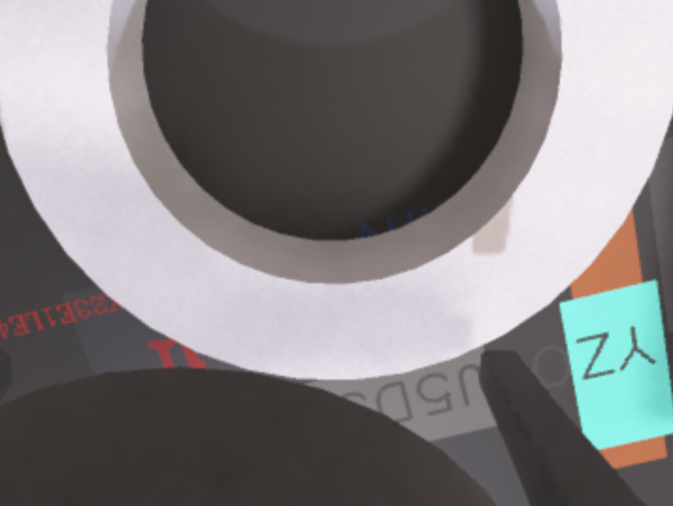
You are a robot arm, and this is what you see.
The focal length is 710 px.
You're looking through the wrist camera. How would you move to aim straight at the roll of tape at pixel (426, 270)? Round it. 3 centimetres right / 1 centimetre up
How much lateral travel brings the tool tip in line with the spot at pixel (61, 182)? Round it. 3 centimetres left
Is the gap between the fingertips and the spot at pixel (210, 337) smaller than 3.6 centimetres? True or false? true
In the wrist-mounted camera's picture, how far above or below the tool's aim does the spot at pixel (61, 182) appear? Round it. 3 centimetres up
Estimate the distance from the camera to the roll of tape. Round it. approx. 13 centimetres
